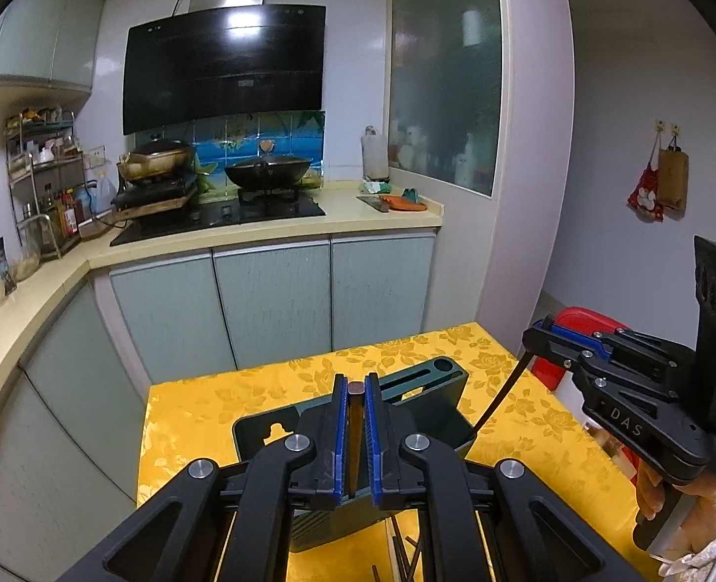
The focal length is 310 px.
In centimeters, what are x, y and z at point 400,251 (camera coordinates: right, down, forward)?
(14.7, -13.5, 104.2)

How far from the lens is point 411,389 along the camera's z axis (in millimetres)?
252

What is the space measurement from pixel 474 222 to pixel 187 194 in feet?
3.064

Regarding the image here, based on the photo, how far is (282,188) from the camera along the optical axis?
1.135 m

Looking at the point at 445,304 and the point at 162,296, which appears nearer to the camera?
the point at 162,296

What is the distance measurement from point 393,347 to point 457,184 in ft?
2.128

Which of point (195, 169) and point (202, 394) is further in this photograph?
point (195, 169)

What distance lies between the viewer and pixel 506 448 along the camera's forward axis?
0.357 meters

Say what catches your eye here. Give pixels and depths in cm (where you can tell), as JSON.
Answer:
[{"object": "dark green utensil holder", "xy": [431, 406], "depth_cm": 26.5}, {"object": "brown chopstick", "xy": [354, 441]}, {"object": "yellow floral tablecloth", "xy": [525, 456]}]

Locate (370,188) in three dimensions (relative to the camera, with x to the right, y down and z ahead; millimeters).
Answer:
(58, -463, 1336)

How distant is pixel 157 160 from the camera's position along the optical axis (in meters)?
0.785

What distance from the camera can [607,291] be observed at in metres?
1.558

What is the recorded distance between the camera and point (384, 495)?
0.057 m

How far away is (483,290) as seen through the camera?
2.865 ft

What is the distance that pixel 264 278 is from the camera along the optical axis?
3.027 ft

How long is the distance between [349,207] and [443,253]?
37.2 cm

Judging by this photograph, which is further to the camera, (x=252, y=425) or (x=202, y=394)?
(x=202, y=394)

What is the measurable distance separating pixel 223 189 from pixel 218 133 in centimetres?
26.9
